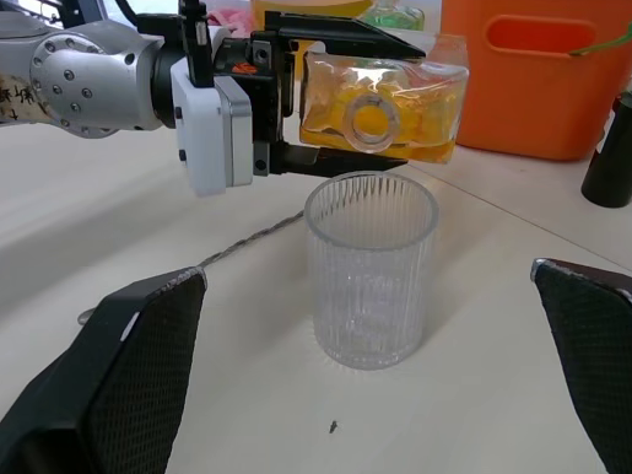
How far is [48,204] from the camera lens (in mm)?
412

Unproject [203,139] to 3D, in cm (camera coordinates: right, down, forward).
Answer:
(-4.8, -4.1, 20.6)

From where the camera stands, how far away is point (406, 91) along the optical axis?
0.234 m

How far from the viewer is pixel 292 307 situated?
0.318 m

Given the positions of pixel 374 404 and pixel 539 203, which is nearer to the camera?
pixel 374 404

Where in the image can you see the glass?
(371, 269)

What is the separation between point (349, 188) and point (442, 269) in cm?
11.0

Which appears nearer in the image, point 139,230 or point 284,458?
point 284,458

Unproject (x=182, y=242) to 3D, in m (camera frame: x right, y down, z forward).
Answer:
(-0.102, 0.004, 0.369)

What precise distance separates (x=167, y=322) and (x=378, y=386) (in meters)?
0.212

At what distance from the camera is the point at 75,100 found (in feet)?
0.823

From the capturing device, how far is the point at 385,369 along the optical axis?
27.9cm

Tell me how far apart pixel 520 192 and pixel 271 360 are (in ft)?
0.842

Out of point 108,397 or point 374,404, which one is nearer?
point 108,397

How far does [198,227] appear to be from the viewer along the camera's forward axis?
383mm

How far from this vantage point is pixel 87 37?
0.244 metres

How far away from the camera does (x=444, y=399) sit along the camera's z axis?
0.857 ft

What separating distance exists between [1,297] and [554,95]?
441mm
